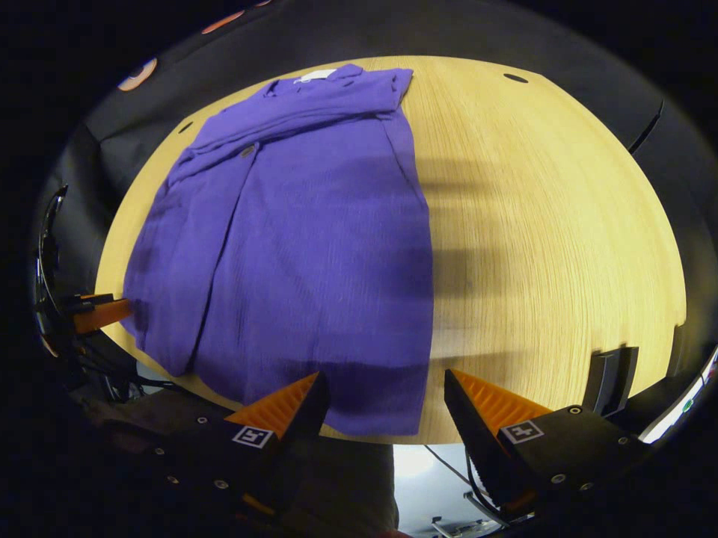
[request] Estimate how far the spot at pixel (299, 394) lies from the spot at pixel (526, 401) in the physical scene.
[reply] 0.120 meters
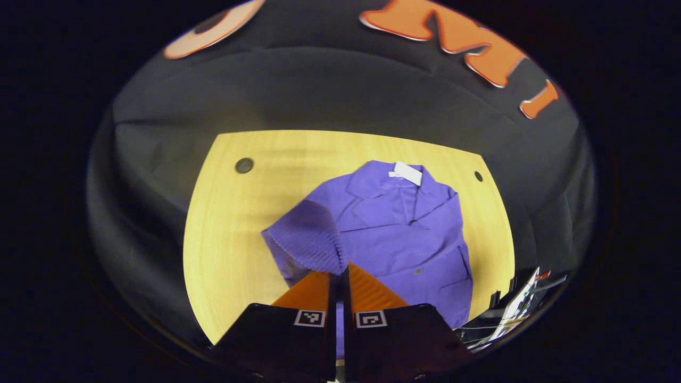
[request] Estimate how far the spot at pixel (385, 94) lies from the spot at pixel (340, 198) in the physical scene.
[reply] 0.323 meters
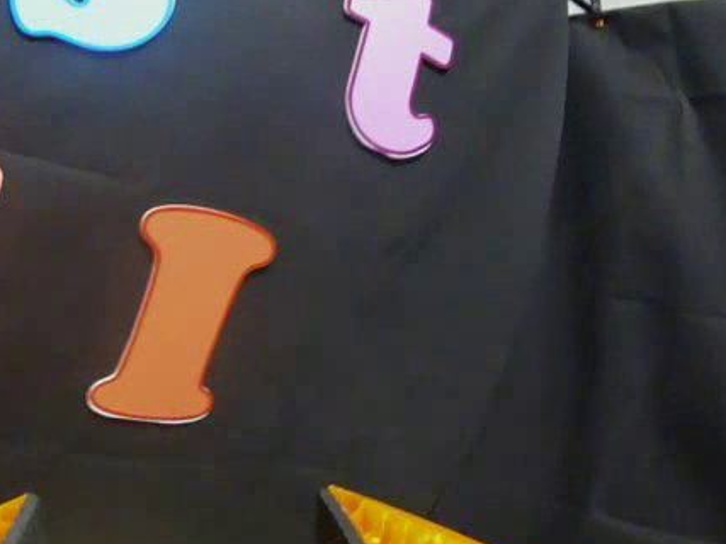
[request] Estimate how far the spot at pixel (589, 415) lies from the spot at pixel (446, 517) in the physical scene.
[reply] 0.295 meters
